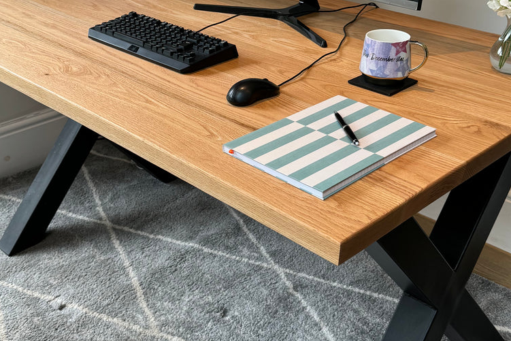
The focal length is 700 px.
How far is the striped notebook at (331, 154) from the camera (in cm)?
110.6
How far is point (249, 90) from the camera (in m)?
1.26
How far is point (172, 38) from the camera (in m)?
1.51
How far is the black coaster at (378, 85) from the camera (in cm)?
134.3
